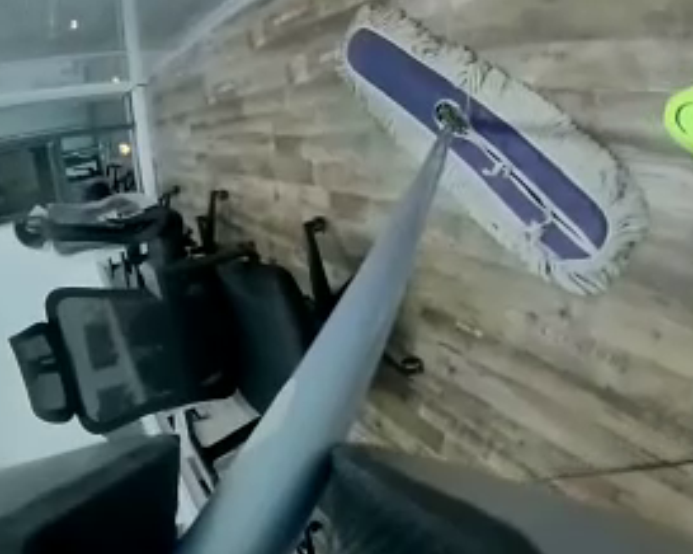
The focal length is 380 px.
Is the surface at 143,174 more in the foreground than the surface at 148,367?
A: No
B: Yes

A

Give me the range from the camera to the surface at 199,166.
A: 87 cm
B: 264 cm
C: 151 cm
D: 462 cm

B

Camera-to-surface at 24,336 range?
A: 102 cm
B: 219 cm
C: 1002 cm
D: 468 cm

A

